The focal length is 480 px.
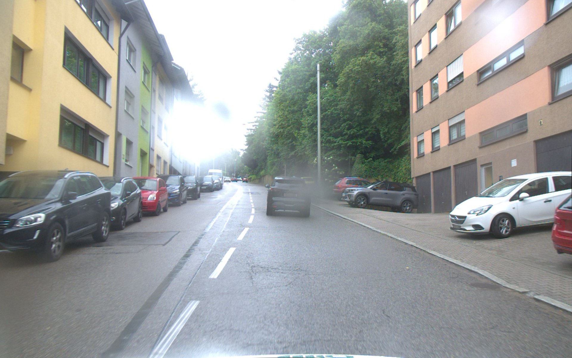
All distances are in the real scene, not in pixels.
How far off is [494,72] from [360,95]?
17.0 metres

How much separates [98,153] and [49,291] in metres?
17.6

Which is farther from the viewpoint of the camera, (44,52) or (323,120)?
(323,120)

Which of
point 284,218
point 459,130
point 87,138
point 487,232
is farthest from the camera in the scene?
point 459,130

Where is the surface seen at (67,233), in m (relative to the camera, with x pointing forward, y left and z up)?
(9.51, 4.42, -1.08)

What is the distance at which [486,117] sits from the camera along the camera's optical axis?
20949mm

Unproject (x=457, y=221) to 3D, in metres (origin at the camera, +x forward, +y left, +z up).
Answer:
(13.71, -4.75, -1.22)

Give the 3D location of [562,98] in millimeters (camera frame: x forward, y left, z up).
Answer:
(15892, -8978, 2443)

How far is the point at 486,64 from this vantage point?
21.0 meters

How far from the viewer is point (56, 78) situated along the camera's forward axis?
54.8 ft

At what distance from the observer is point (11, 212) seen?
8.32m

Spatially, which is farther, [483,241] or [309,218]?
[309,218]

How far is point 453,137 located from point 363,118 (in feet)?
46.5

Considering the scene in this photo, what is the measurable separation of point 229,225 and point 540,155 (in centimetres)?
1126

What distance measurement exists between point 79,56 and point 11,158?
601 centimetres

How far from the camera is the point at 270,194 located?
19061 millimetres

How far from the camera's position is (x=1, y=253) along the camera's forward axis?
8.19m

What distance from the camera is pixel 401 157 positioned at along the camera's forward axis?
134 ft

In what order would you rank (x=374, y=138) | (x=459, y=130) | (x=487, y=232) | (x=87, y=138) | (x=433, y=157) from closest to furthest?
1. (x=487, y=232)
2. (x=87, y=138)
3. (x=459, y=130)
4. (x=433, y=157)
5. (x=374, y=138)

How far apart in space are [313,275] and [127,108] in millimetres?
22511

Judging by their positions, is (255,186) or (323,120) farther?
(323,120)

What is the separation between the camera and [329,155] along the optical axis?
39198 mm

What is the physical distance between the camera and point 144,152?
104 ft
